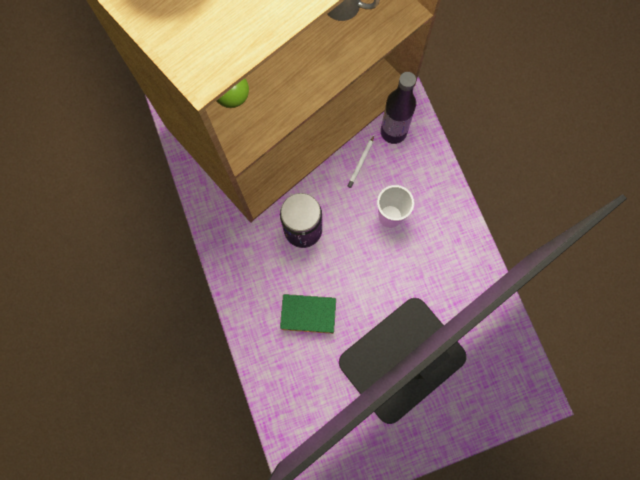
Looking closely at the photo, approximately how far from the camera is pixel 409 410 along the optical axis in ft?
3.811

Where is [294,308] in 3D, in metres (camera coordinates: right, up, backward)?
(-0.051, -0.138, -1.193)

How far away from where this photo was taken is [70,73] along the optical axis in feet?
7.490

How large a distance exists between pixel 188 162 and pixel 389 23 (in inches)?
20.63

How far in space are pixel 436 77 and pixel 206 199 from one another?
4.317 ft

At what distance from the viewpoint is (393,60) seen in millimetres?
1316

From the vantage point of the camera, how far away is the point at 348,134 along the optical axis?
4.271 ft

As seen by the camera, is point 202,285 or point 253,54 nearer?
point 253,54

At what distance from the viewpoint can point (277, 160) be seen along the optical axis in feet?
4.229

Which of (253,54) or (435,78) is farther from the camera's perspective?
(435,78)

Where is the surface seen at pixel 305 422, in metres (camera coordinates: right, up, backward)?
(-0.029, -0.360, -1.167)

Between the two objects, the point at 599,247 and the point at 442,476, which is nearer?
the point at 442,476

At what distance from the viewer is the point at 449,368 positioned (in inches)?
46.44

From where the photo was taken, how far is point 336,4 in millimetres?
787

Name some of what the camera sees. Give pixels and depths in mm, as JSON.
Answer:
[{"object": "cup", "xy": [394, 205], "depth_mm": 1260}, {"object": "sponge", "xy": [308, 313], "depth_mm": 1191}]

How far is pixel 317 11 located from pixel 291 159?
0.529 m

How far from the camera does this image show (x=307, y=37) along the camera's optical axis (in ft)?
3.494

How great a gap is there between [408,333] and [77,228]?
1430mm
